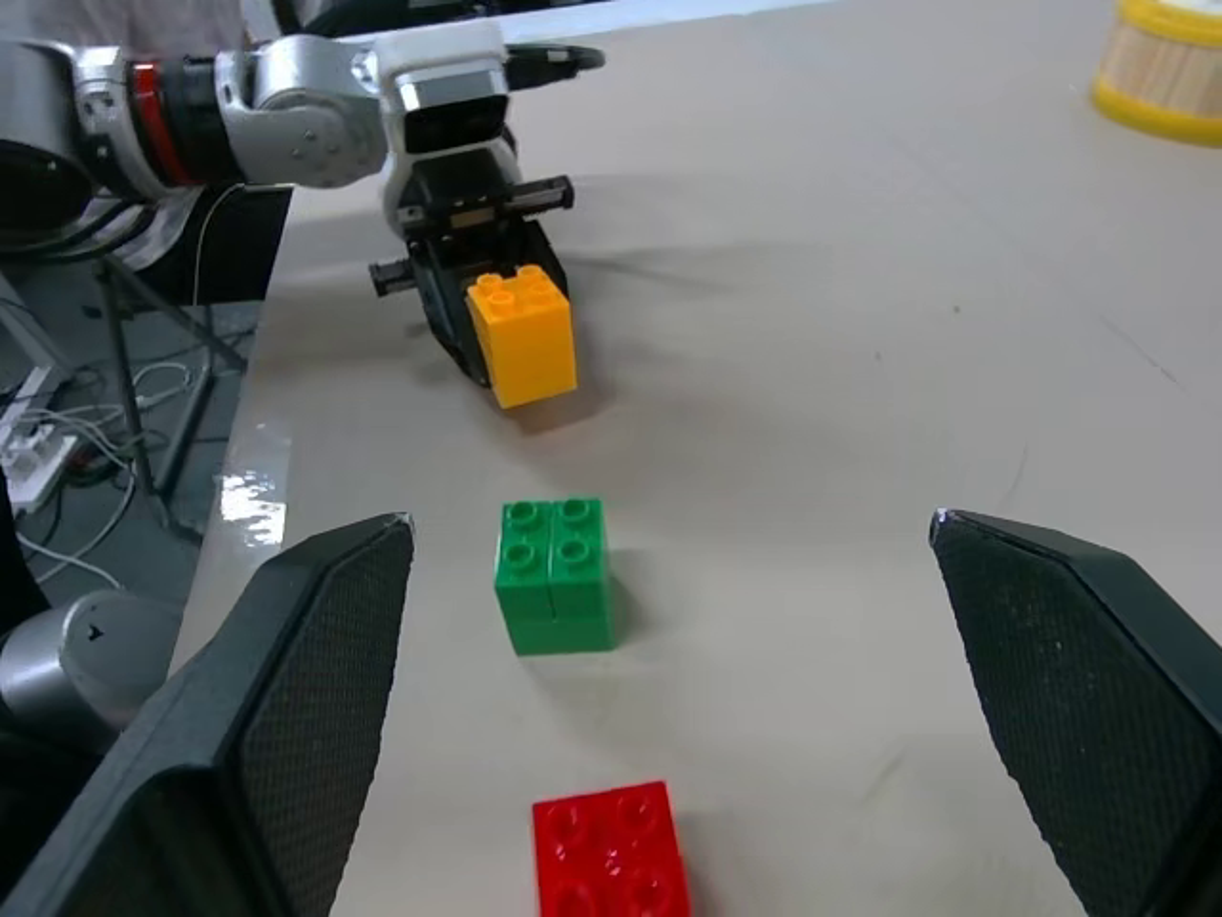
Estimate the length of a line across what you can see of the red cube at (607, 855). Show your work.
Real size ≈ 2.8 cm
Edge pixels: (537, 863), (678, 848)
Size in the image = √((678 − 537)² + (863 − 848)²) = 142 px
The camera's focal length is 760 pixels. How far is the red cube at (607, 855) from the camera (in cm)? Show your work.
Depth = focal length × real size ÷ size in the image = 760 × 2.8 ÷ 142 = 15.0 cm
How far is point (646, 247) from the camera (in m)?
0.397
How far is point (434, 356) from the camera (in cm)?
34.6
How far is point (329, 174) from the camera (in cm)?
34.8
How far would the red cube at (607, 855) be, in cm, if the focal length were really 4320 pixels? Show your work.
Depth = focal length × real size ÷ size in the image = 4320 × 2.8 ÷ 142 = 85.2 cm
